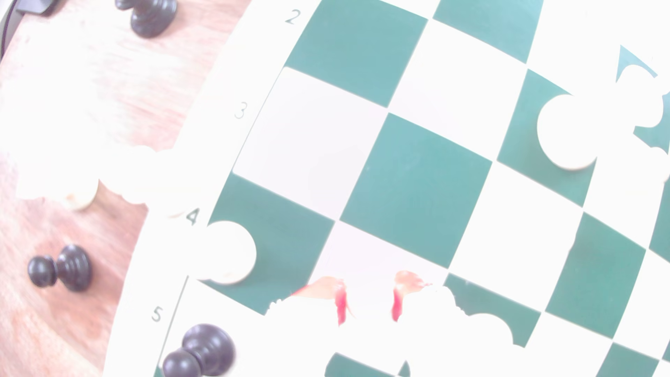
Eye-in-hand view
Estimate how far from the lens the spot at (337, 36) is. Answer: about 12.9 centimeters
Estimate how far from the lens the spot at (257, 191) is. Answer: about 12.6 centimeters
Estimate how far from the lens the spot at (22, 141) is. Answer: about 13.0 centimeters
Estimate how far from the lens the spot at (540, 60) is. Answer: about 12.7 centimeters
Estimate how far from the lens the spot at (458, 83) is. Answer: about 12.7 centimeters
Estimate how far from the lens the spot at (215, 22) is. Answer: about 13.1 centimeters
What's the as-the-crow-flies distance from the spot at (458, 83) to the spot at (22, 141)? Answer: about 17.9 centimeters
